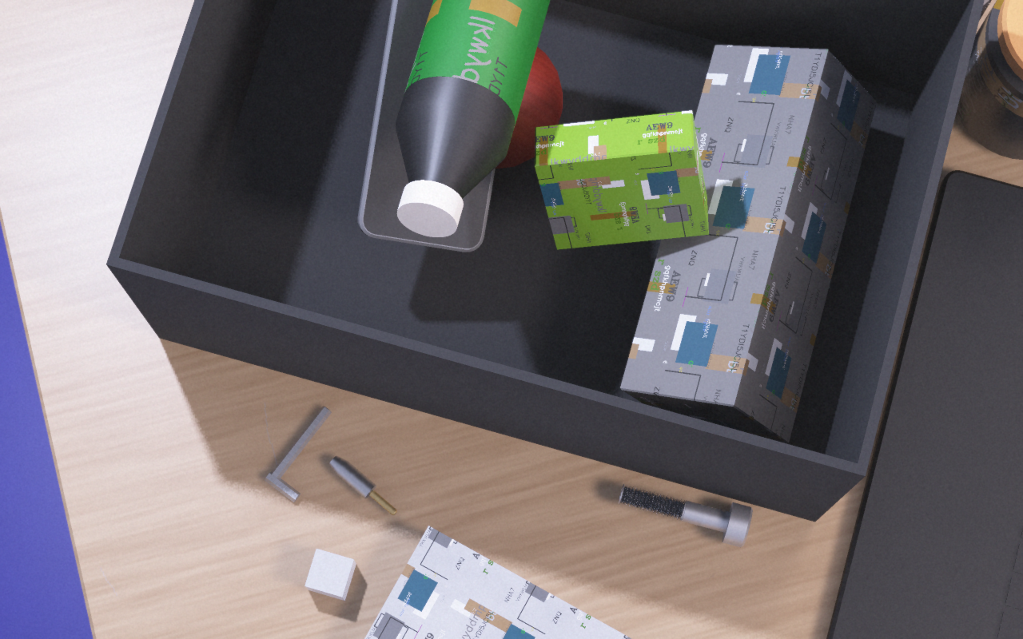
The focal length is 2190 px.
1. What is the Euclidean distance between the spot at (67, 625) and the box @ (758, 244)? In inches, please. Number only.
36.7
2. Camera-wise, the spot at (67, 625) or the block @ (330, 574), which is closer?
block @ (330, 574)
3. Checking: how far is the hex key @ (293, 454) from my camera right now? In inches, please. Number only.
47.7
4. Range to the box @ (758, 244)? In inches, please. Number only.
45.3
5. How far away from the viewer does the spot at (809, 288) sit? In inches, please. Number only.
46.4
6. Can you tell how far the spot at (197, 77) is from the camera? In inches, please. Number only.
44.4
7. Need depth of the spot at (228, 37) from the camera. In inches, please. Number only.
46.1
